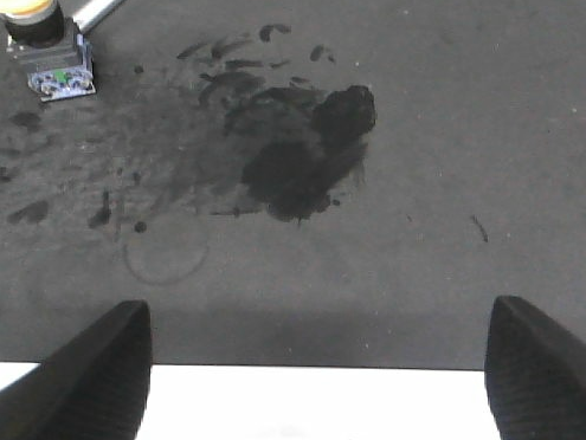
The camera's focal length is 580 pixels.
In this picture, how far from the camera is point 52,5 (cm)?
32.2 centimetres

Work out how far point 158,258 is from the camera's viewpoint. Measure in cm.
31.5 centimetres

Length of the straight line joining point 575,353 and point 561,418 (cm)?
1.0 centimetres

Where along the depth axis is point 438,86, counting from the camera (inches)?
14.4 inches

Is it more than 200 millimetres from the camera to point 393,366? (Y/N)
Y

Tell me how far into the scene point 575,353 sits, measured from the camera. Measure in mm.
93 millimetres

